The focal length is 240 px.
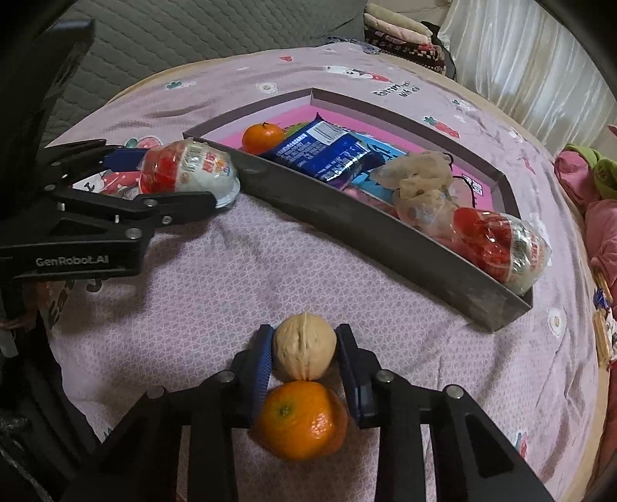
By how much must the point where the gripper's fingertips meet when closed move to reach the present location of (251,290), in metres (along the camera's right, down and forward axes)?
(-0.033, -0.025, 0.003)

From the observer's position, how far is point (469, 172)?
23.4 centimetres

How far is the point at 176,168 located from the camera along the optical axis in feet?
0.389

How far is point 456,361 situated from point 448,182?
4.62 inches

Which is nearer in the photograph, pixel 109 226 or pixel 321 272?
pixel 109 226

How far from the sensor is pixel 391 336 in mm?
123

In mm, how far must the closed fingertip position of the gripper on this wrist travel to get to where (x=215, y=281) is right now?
62

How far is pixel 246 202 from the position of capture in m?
0.162

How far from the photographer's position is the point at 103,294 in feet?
0.384

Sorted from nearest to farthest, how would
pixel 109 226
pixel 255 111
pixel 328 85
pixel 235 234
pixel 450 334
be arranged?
pixel 109 226, pixel 450 334, pixel 235 234, pixel 255 111, pixel 328 85

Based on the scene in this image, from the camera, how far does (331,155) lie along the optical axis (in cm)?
14.1

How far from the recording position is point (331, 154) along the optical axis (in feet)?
0.462

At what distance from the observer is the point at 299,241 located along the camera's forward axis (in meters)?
0.148

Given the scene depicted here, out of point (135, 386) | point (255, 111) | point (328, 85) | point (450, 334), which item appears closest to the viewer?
point (135, 386)

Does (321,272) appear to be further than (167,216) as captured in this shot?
Yes

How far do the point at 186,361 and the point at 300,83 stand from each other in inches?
17.55

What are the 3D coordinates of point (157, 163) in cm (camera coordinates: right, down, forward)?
(-9.6, -6.8, 11.8)

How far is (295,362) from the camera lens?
3.90 inches

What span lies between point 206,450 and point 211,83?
19.93 inches

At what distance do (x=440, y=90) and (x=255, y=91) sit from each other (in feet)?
2.004

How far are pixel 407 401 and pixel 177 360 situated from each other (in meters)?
0.109

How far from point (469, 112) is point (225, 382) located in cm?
74.9

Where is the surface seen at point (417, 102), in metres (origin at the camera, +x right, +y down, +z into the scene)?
(0.235, -0.356, 0.370)

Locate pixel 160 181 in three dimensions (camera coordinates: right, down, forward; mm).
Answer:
(-91, -55, 120)

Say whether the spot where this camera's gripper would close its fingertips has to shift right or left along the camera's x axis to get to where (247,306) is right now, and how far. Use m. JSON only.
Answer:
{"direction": "left", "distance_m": 0.034}

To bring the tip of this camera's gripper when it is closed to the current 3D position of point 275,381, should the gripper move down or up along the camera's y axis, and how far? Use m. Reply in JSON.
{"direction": "down", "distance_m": 0.020}

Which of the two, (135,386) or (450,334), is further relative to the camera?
(450,334)
